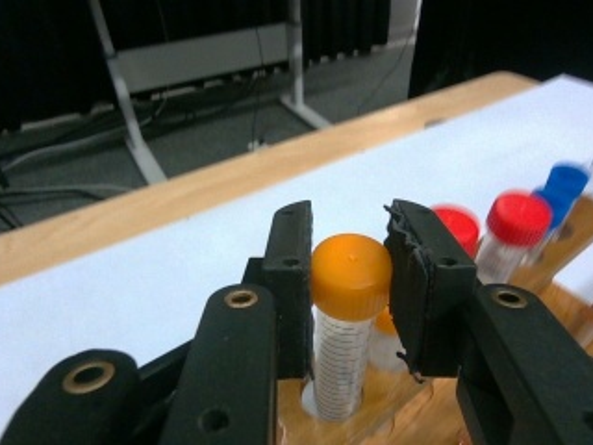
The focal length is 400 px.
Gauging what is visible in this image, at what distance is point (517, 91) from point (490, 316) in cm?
65.5

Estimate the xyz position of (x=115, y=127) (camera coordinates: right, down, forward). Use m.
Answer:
(-0.804, -0.426, 1.827)

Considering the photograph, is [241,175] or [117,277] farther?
[241,175]

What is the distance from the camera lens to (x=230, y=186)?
0.428 metres

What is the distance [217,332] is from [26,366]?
25.2 cm

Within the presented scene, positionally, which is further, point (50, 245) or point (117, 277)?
point (50, 245)

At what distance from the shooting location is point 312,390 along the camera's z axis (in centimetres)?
14.3

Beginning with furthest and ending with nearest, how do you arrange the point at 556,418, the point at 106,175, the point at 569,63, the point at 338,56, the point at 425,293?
1. the point at 338,56
2. the point at 106,175
3. the point at 569,63
4. the point at 425,293
5. the point at 556,418

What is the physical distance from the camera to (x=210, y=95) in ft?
6.889

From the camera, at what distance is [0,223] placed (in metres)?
1.349

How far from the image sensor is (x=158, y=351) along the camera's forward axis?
0.256 metres

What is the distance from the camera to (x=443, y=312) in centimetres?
7.3

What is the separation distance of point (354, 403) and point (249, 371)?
0.294ft

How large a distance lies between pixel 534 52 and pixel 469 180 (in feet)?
3.404

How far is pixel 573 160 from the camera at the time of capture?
1.359ft

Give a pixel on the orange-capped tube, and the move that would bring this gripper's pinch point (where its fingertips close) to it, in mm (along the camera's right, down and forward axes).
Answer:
(343,325), offset (-4, 15, -23)

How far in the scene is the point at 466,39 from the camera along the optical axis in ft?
4.593

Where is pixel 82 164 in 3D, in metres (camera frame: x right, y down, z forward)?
(-0.848, -0.232, 1.628)
